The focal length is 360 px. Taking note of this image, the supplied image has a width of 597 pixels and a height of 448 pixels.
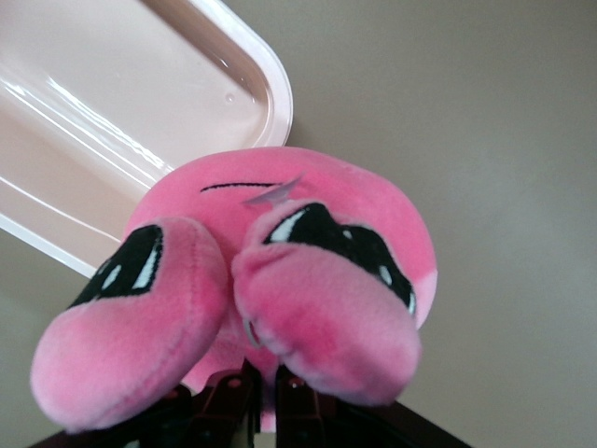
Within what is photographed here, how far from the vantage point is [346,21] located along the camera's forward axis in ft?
1.206

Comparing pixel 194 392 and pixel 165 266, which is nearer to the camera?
pixel 165 266

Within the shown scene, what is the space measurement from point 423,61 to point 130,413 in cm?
41.3

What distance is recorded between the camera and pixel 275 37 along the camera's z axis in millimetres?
369

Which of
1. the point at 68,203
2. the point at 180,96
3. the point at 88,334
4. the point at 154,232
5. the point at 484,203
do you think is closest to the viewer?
the point at 88,334

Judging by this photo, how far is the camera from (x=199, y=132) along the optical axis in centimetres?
39.5

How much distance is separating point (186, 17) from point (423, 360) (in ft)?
1.769

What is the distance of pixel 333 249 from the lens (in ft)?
0.337

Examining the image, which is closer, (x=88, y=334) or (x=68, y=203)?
(x=88, y=334)

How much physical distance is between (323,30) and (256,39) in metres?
0.150

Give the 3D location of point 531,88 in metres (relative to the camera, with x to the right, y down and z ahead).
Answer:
(0.260, -0.155, 0.404)

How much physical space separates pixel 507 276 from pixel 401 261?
0.419 metres

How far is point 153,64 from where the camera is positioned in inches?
14.54

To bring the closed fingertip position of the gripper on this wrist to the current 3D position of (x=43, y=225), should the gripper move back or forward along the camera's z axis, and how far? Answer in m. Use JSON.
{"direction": "forward", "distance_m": 0.139}

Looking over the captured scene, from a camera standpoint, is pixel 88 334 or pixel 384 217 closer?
pixel 88 334

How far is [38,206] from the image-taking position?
1.034 feet

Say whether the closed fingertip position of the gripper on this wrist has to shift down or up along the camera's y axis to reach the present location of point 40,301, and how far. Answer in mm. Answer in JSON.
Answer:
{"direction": "down", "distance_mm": 39}

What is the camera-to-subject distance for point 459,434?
1.997 ft

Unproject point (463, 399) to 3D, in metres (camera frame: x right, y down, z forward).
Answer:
(0.263, 0.282, 0.579)

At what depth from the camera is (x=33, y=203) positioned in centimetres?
31.4

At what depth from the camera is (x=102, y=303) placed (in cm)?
9.1

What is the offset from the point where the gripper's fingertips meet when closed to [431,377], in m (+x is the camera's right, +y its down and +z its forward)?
(0.213, 0.176, 0.393)

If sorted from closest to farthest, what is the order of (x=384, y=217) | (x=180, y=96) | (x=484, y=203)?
(x=384, y=217), (x=180, y=96), (x=484, y=203)

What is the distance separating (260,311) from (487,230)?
1.478 feet

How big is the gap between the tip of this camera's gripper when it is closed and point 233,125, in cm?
29.3

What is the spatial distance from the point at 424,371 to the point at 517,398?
17.7 centimetres

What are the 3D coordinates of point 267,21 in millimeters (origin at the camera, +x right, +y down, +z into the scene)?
(-34, -206, 364)
